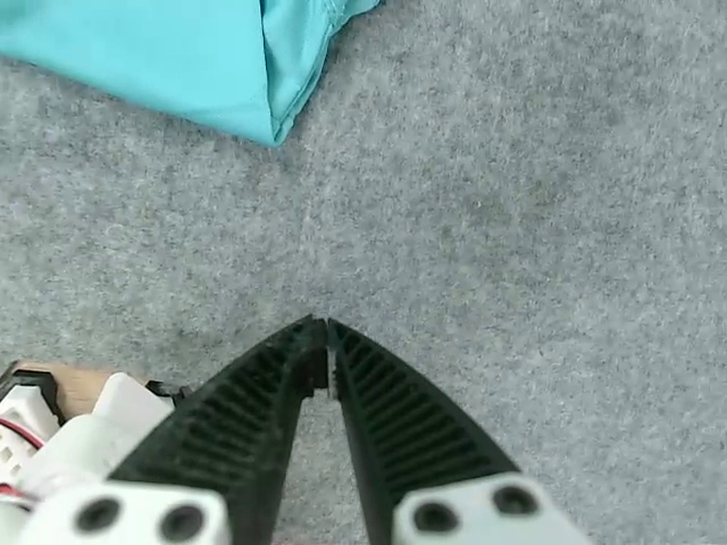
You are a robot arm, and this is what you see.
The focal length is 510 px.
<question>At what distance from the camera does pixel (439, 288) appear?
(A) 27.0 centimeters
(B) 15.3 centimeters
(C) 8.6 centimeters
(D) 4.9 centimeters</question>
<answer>A</answer>
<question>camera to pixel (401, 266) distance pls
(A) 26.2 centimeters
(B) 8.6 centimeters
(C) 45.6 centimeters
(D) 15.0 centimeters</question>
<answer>A</answer>
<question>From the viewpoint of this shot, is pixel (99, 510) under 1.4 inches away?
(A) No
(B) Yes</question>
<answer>A</answer>
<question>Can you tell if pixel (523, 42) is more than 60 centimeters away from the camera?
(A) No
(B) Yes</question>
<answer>A</answer>
